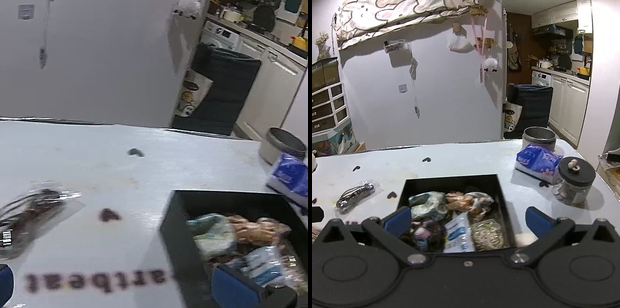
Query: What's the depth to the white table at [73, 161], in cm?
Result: 47.7
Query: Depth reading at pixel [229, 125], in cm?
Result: 158.5
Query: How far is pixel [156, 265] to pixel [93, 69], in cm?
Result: 95.2
